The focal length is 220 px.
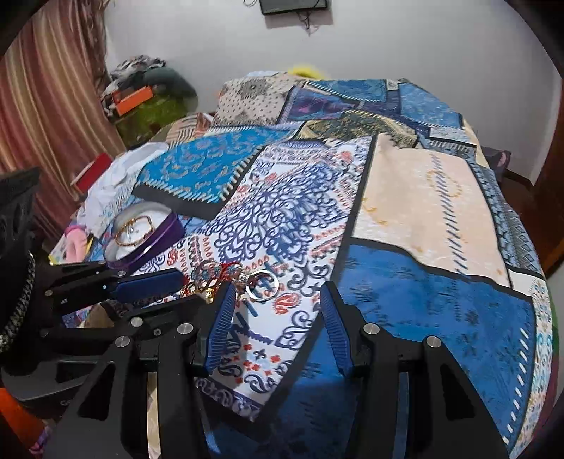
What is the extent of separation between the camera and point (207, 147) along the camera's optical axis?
36.3 cm

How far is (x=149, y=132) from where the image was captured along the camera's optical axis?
1.276m

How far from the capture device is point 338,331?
3.24 inches

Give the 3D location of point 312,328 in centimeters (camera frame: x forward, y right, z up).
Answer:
(10.9, 2.0, -5.1)

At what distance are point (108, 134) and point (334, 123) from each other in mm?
1818

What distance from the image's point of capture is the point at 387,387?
0.046m

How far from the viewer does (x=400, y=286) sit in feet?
0.380

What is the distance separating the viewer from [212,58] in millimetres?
1156

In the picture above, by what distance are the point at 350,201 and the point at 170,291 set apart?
16.6cm

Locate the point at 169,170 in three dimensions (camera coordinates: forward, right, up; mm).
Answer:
(323, -175, 105)

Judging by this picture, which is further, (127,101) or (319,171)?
(127,101)

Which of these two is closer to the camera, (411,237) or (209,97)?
(411,237)

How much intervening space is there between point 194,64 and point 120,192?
151.5 centimetres

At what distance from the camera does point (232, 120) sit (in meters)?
0.556

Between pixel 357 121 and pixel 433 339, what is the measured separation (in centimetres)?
43.1

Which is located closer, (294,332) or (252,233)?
(294,332)

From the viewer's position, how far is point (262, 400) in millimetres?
76

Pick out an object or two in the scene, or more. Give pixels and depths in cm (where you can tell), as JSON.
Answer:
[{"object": "bracelet", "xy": [135, 230]}, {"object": "box", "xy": [165, 230], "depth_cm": 21.3}]
